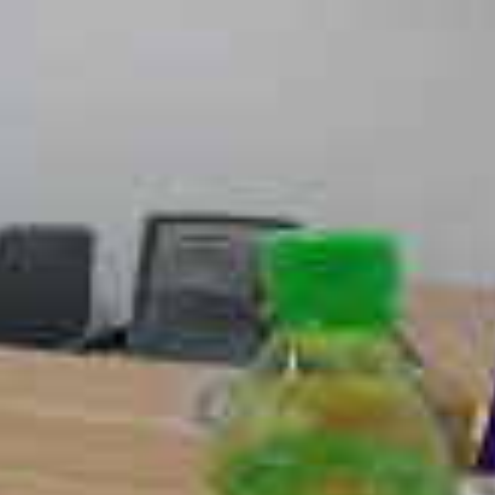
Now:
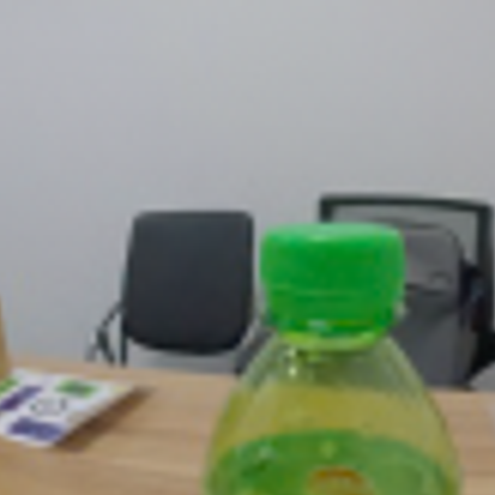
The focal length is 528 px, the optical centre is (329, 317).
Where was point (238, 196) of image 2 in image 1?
[84, 212]
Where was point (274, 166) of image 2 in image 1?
[121, 186]
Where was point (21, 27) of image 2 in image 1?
out of view
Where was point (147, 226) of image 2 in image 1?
[6, 238]
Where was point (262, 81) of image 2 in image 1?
[116, 108]
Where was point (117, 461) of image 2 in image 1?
out of view
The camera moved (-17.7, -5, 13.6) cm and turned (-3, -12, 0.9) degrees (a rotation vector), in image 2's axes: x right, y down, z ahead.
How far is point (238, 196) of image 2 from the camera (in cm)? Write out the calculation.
Match in image 1: (84, 212)
Lens distortion: too large to triangulate
Estimated depth ≈ 155.8 cm
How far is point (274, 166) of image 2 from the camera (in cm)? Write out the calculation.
Match in image 1: (121, 186)
Lens distortion: too large to triangulate
Estimated depth ≈ 152.1 cm
